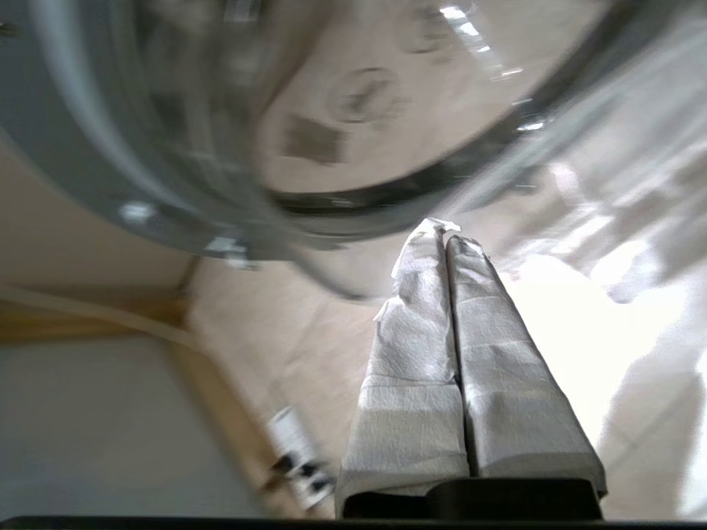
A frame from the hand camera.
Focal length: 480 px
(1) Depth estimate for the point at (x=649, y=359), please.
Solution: About 27.8 inches
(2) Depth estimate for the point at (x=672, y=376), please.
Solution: About 26.9 inches
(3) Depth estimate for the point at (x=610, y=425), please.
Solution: About 28.9 inches
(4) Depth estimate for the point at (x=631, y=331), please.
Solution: About 28.5 inches
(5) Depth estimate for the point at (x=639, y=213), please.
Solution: About 28.6 inches
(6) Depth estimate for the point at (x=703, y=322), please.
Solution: About 26.1 inches
